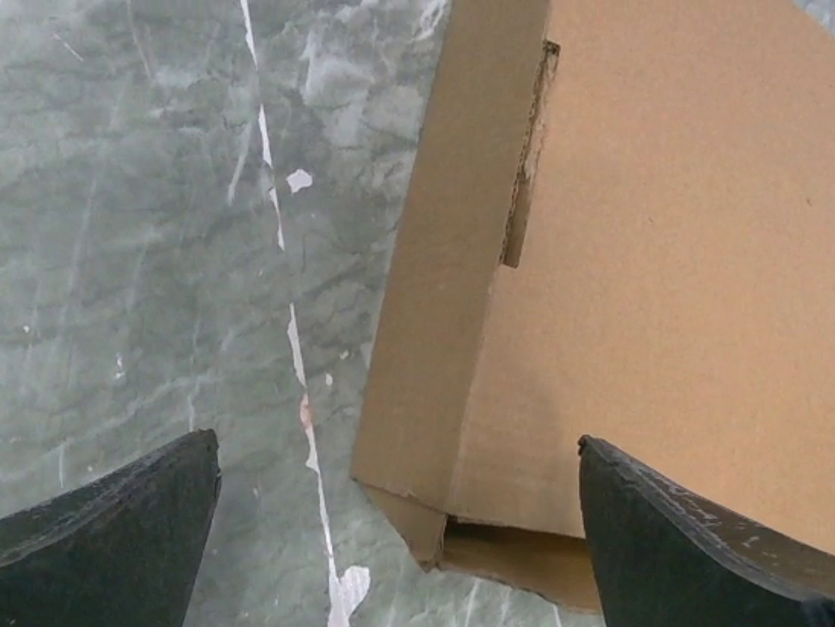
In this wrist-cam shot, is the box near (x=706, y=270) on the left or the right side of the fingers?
Right

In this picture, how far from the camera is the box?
Approx. 191 mm

